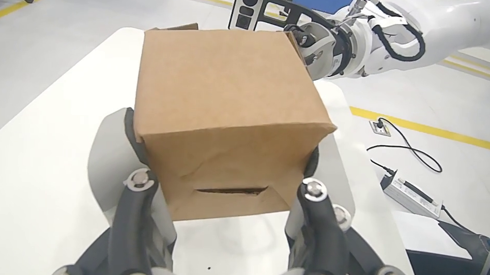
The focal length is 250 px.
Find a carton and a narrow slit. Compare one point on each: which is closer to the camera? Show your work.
Carton: at (225, 99), depth: about 10.3 cm
Narrow slit: at (230, 191), depth: about 12.4 cm
Compare the depths: 10.3 < 12.4
Closer to the camera: carton
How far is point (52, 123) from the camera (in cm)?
36.1
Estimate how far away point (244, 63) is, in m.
0.119
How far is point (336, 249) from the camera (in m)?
0.069
